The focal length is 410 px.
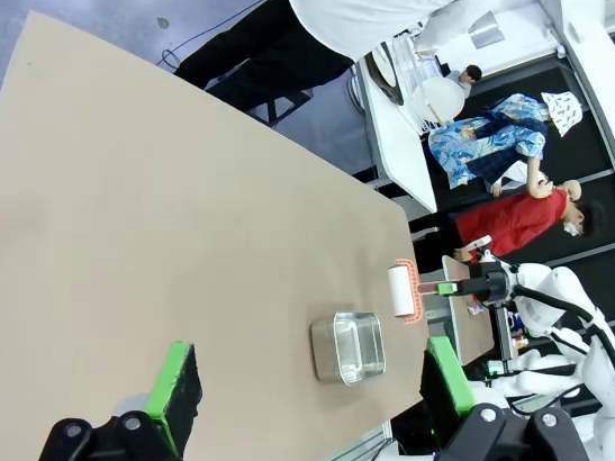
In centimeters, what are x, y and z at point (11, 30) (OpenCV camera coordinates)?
(-103.6, -70.7, 104.0)

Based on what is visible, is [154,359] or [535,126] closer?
[154,359]

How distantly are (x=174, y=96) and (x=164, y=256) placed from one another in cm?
24.2

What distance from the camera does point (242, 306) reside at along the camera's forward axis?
0.558 m

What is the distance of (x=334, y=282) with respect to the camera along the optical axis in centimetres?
79.7

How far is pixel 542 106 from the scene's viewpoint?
175.7 cm

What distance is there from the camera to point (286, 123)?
8.023 ft

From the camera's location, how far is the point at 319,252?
776mm

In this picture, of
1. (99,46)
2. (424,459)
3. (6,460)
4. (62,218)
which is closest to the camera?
(6,460)

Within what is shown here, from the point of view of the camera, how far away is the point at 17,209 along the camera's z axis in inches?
12.62

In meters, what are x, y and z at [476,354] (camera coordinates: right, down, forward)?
(1.020, 0.747, 2.249)

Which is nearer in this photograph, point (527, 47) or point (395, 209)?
point (395, 209)

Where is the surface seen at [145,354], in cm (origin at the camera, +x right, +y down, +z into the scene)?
(-17.5, 13.4, 40.5)

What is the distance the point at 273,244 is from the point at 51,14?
1.385m

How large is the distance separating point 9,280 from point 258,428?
1.210ft

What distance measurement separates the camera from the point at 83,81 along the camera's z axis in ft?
1.372

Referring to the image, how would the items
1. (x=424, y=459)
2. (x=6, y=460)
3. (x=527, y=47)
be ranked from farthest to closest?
(x=527, y=47) > (x=424, y=459) > (x=6, y=460)

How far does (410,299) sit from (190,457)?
0.540 metres

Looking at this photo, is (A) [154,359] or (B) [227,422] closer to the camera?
(A) [154,359]

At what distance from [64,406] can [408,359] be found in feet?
2.877

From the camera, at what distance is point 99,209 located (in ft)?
1.326

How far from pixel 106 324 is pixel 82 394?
0.077 m

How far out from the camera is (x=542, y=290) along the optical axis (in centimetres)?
81.3
